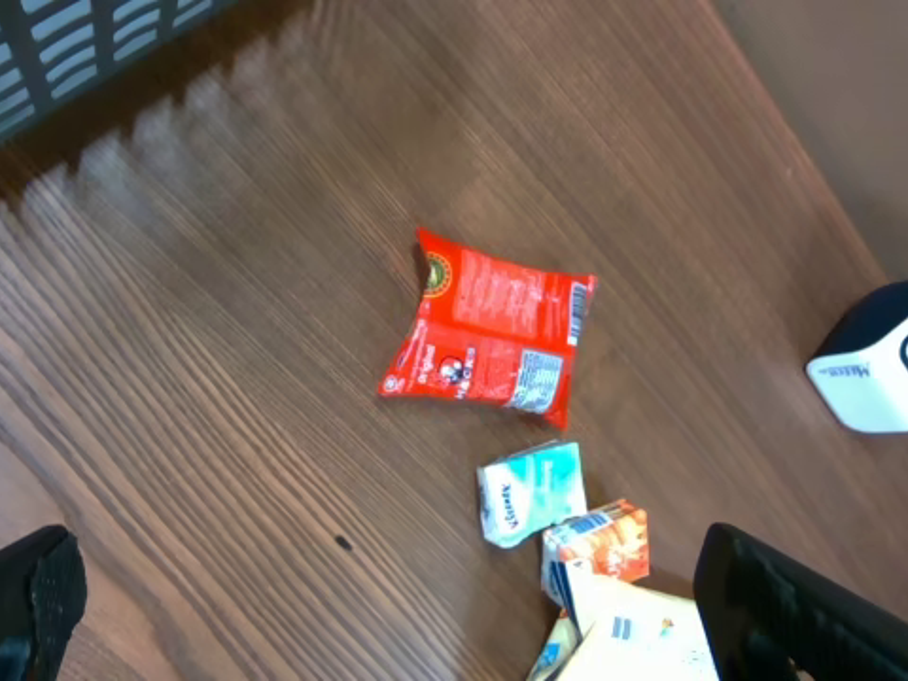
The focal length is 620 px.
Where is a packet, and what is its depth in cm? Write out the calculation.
Location: (488, 349)
Endpoints: (474, 400), (508, 262)
Apparent span = √((508 - 474)² + (400 - 262)²) = 142 px
Actual span ≈ 9.0 cm
Distance from the camera = focal length · actual span / apparent span = 620 · 9.0 / 142 = 39.3 cm
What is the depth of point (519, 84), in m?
0.446
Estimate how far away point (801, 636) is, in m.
0.072
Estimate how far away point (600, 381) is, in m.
0.455
